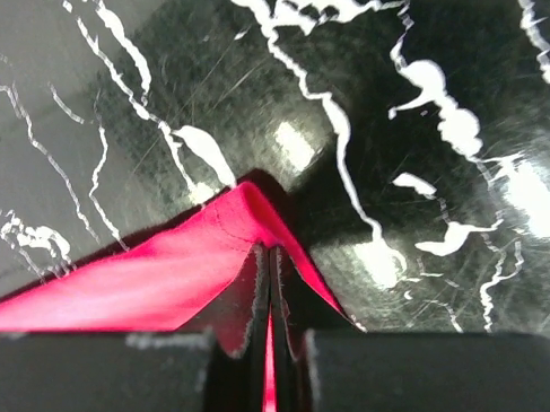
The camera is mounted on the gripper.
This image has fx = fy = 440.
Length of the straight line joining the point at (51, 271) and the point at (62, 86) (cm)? 10.1 centimetres
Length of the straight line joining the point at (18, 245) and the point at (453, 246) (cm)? 19.2 centimetres
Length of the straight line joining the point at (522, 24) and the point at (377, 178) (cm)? 5.2 centimetres
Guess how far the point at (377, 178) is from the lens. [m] 0.127 metres
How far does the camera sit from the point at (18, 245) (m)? 0.210 metres
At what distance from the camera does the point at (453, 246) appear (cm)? 13.0 centimetres
